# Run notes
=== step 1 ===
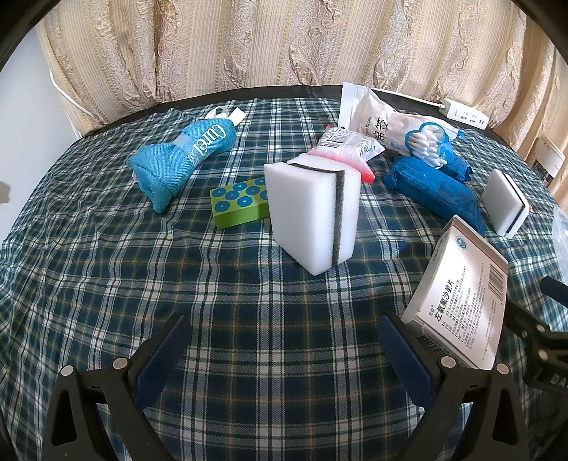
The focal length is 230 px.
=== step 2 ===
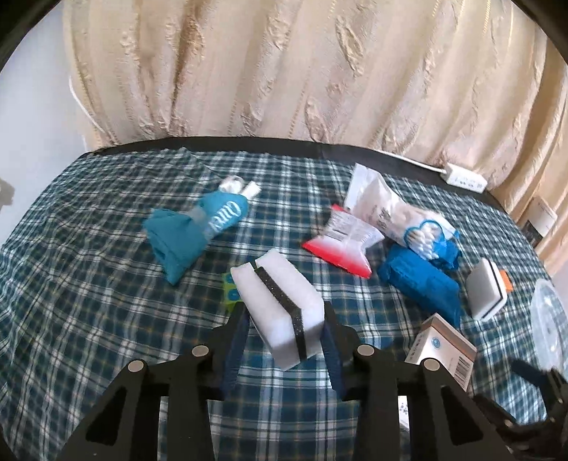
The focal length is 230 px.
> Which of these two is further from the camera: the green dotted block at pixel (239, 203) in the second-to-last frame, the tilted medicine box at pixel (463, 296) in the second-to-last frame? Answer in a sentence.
The green dotted block is the farther one.
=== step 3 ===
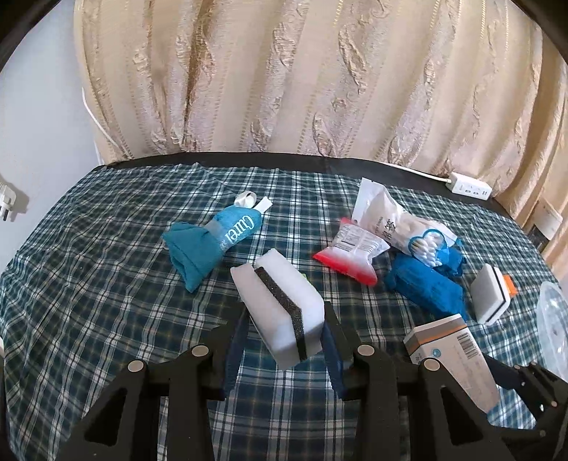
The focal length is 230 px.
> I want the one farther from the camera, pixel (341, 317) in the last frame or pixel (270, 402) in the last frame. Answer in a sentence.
Pixel (341, 317) in the last frame is the farther one.
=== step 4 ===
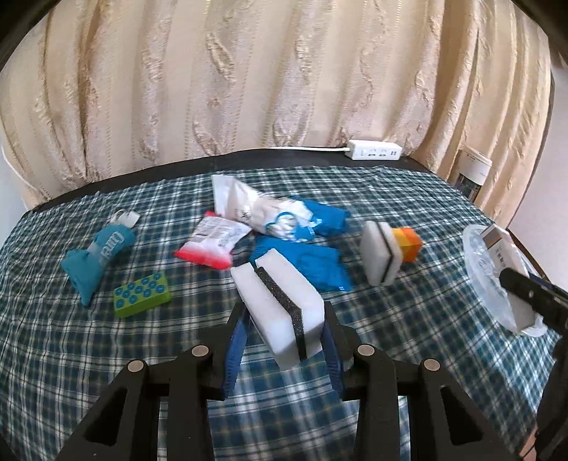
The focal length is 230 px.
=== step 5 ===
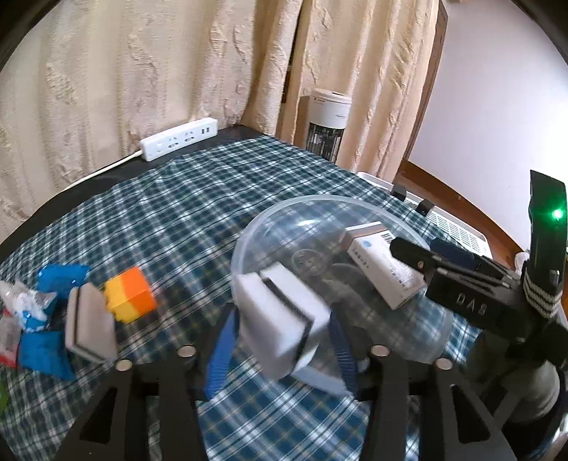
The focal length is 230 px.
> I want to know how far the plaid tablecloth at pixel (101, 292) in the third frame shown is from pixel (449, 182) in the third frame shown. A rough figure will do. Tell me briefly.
Approximately 67 cm.
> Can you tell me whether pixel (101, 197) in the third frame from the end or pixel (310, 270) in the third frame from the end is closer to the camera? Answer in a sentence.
Pixel (310, 270) in the third frame from the end is nearer the lens.
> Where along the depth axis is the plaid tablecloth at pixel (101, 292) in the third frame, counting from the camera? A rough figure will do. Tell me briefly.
17 cm or so.
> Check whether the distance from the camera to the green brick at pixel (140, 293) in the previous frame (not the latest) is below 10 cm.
No.
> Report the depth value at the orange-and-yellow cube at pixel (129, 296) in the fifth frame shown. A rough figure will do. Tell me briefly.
15 cm, roughly.
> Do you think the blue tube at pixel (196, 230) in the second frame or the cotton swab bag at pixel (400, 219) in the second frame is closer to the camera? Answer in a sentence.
The blue tube sits closer.
